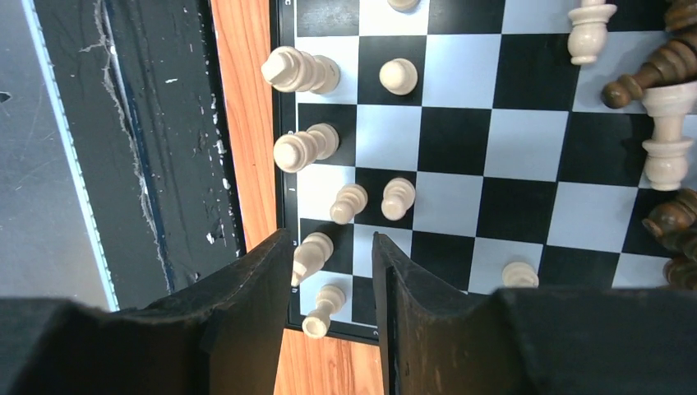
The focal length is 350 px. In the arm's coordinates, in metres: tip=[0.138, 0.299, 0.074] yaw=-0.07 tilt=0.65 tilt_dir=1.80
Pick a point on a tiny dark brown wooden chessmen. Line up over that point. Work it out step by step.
Tiny dark brown wooden chessmen: at (671, 217)
Where the gripper would land: (340, 224)
Error right in the image ~ 0.135 m
Error up in the image ~ 0.009 m
Image right, in the arm's axes = (cos(yaw), sin(yaw)) = (cos(-0.07), sin(-0.07)) = (0.998, -0.070)
Image up, in the arm's axes = (-sin(yaw), cos(yaw)) = (0.070, 0.998)
Move = error right * image right + error up * image up = 0.135 * (0.998, -0.070) + 0.009 * (0.070, 0.998) = (0.135, 0.000) m
New position = tip + move = (0.138, 0.299) + (0.135, 0.000) = (0.273, 0.299) m
Distance to move = sqrt(0.135**2 + 0.000**2) = 0.135 m
Already lined up (within 0.02 m)? 0.135 >= 0.02, so no
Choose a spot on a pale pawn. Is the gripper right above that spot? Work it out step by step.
Pale pawn: at (352, 197)
Where the gripper would land: (340, 224)
Error right in the image ~ 0.002 m
Error up in the image ~ 0.009 m
Image right, in the arm's axes = (cos(yaw), sin(yaw)) = (cos(-0.07), sin(-0.07)) = (0.998, -0.070)
Image up, in the arm's axes = (-sin(yaw), cos(yaw)) = (0.070, 0.998)
Move = error right * image right + error up * image up = 0.002 * (0.998, -0.070) + 0.009 * (0.070, 0.998) = (0.003, 0.009) m
New position = tip + move = (0.138, 0.299) + (0.003, 0.009) = (0.141, 0.308) m
Distance to move = sqrt(0.003**2 + 0.009**2) = 0.009 m
Lined up (within 0.02 m)? 0.009 < 0.02, so yes
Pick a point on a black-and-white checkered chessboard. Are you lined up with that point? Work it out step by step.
Black-and-white checkered chessboard: at (519, 156)
Where the gripper would land: (340, 224)
Error right in the image ~ 0.079 m
Error up in the image ~ 0.031 m
Image right, in the arm's axes = (cos(yaw), sin(yaw)) = (cos(-0.07), sin(-0.07)) = (0.998, -0.070)
Image up, in the arm's axes = (-sin(yaw), cos(yaw)) = (0.070, 0.998)
Move = error right * image right + error up * image up = 0.079 * (0.998, -0.070) + 0.031 * (0.070, 0.998) = (0.081, 0.025) m
New position = tip + move = (0.138, 0.299) + (0.081, 0.025) = (0.219, 0.324) m
Distance to move = sqrt(0.081**2 + 0.025**2) = 0.085 m
Lined up (within 0.02 m)? 0.085 >= 0.02, so no
